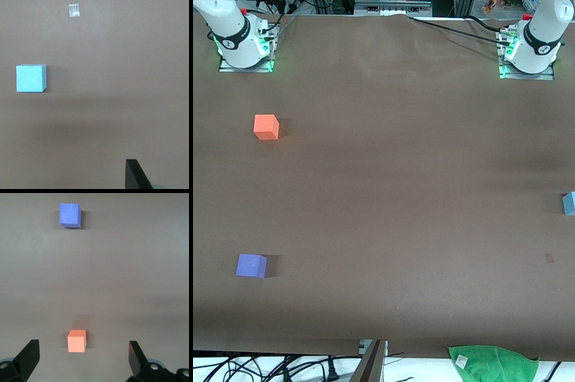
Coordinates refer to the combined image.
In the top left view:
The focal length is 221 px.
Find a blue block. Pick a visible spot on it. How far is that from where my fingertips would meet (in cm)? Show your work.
Where the fingertips would meet: at (61, 163), depth ≈ 16.4 cm
Blue block: at (30, 78), depth ≈ 49.7 cm
Forward = object depth − fingertip depth = 49.7 − 16.4 = 33.3 cm
Right of the fingertips ≈ -9.2 cm
Down from the fingertips ≈ -6.6 cm
Straight-line distance = √(forward² + right² + down²) = √(33.3² + (-9.2)² + (-6.6)²) = 35.2 cm
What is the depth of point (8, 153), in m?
0.598
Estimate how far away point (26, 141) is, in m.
0.591
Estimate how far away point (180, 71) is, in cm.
55.0
